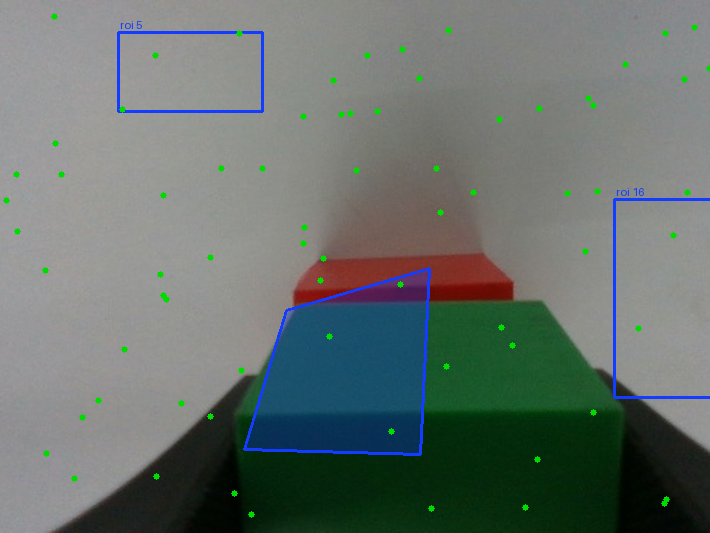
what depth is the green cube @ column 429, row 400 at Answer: 9.4 centimeters
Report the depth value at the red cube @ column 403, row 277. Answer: 16.4 centimeters
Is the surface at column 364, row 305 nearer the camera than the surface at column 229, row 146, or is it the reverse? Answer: the surface at column 364, row 305
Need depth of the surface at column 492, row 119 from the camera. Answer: 19.1 centimeters
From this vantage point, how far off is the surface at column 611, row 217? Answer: 19.4 centimeters
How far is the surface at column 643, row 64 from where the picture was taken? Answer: 19.0 centimeters
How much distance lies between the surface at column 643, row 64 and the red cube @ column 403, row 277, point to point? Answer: 9.8 centimeters
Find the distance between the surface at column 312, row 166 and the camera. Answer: 19.0 centimeters
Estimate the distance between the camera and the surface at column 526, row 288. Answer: 19.3 centimeters
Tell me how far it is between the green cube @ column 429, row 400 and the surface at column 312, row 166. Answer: 11.0 centimeters
